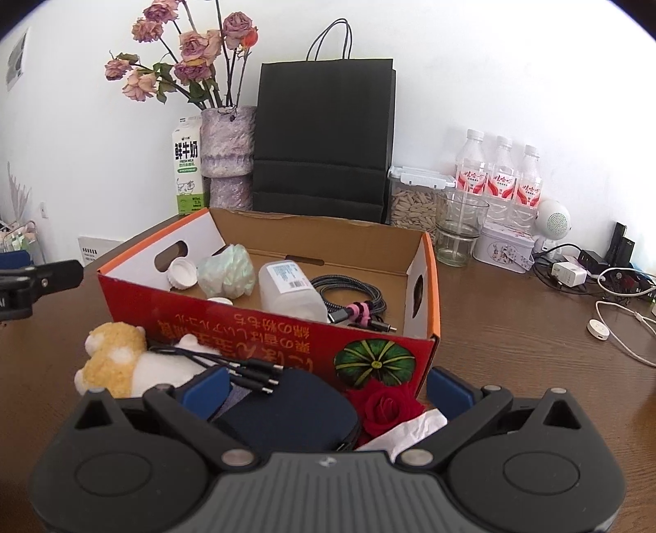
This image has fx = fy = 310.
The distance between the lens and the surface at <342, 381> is 0.234 m.
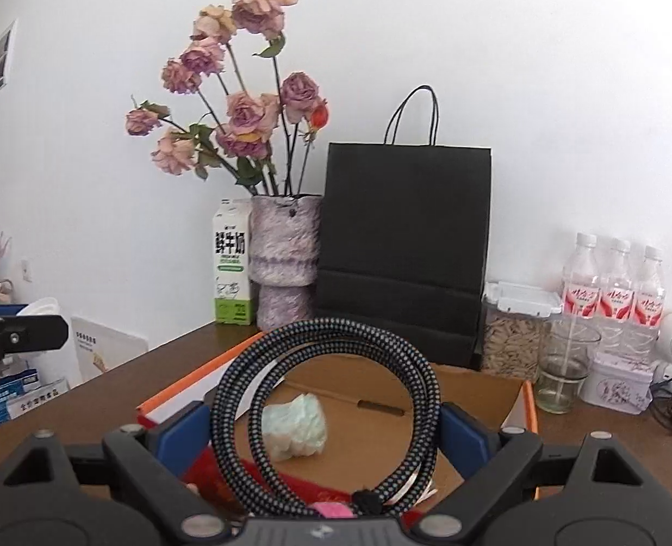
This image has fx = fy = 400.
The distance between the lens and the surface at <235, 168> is 0.659 m.
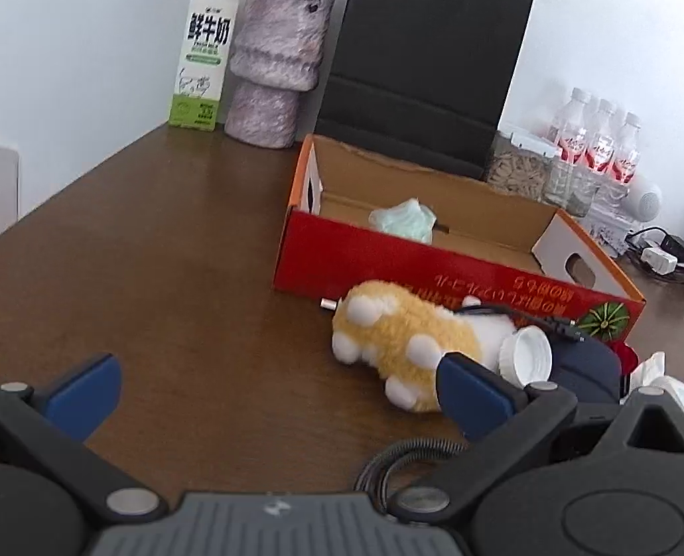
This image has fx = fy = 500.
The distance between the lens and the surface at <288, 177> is 0.626 m.
